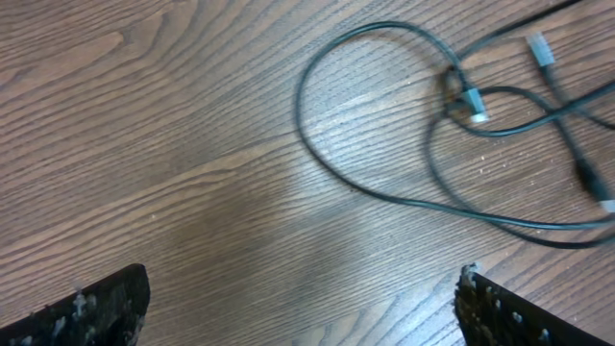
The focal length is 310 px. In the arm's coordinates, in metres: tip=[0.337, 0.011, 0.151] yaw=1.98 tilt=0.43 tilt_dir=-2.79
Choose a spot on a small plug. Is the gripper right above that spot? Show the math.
Small plug: pixel (473, 99)
Where the gripper would land: (302, 211)
Gap right in the picture ~ 0.137 m
Gap up in the picture ~ 0.091 m
Picture right, in the arm's axes = (cos(yaw), sin(yaw)) = (cos(1.98), sin(1.98)) = (-0.398, 0.917)
Picture up, in the arm's axes = (-sin(yaw), cos(yaw)) = (-0.917, -0.398)
Move = gap right * picture right + gap up * picture up = 0.137 * (-0.398, 0.917) + 0.091 * (-0.917, -0.398) = (-0.138, 0.089) m
Goal = tip + move = (0.337, 0.011) + (-0.138, 0.089) = (0.199, 0.100) m
Distance to move = sqrt((-0.138)**2 + 0.089**2) = 0.164 m
Lined up (within 0.02 m)? 0.164 >= 0.02, so no
